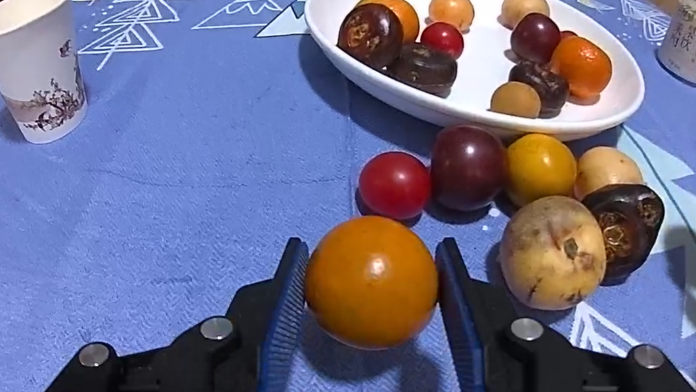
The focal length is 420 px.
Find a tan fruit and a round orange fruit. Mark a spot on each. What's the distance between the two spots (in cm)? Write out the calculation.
Tan fruit: at (551, 244), depth ≈ 14.2 cm
Round orange fruit: at (370, 277), depth ≈ 9.9 cm
Offset in the image plane ≈ 6.8 cm
Depth offset = 14.2 - 9.9 = 4.3 cm
Distance = √(offset in the image plane² + depth offset²) = √(6.8² + 4.3²) = 8.0 cm
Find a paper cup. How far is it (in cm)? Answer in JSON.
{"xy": [24, 36], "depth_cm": 15.7}
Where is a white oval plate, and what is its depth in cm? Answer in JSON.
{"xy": [483, 63], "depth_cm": 29.6}
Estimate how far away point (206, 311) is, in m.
0.144
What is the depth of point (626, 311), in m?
0.155
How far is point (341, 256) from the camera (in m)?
0.104
